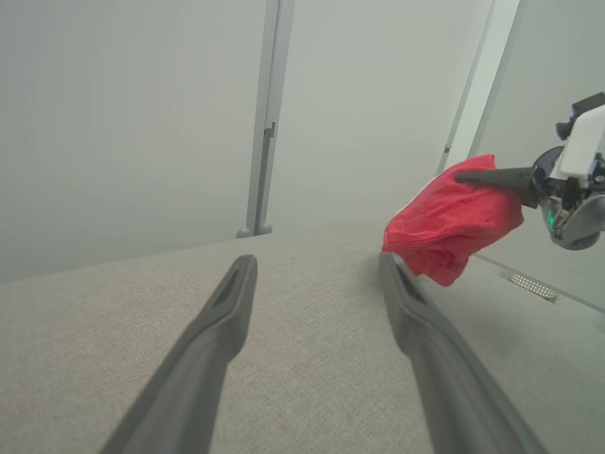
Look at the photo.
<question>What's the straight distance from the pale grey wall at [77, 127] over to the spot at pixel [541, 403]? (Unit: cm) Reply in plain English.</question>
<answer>The 3D distance between the pale grey wall at [77, 127] and the spot at pixel [541, 403] comes to 70 cm.</answer>
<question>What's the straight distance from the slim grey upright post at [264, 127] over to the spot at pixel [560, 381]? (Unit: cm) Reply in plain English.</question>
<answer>The 3D distance between the slim grey upright post at [264, 127] and the spot at pixel [560, 381] comes to 69 cm.</answer>
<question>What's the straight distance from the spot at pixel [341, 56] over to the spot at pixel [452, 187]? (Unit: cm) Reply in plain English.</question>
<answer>The 3D distance between the spot at pixel [341, 56] and the spot at pixel [452, 187] comes to 63 cm.</answer>
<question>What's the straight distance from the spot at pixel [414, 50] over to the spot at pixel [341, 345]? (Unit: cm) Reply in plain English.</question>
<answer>The 3D distance between the spot at pixel [414, 50] and the spot at pixel [341, 345] comes to 101 cm.</answer>
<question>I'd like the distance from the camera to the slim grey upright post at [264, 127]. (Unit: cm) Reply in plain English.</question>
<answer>The range from the camera to the slim grey upright post at [264, 127] is 74 cm.</answer>
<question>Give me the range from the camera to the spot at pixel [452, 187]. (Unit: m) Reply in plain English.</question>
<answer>The spot at pixel [452, 187] lies at roughly 0.31 m from the camera.</answer>
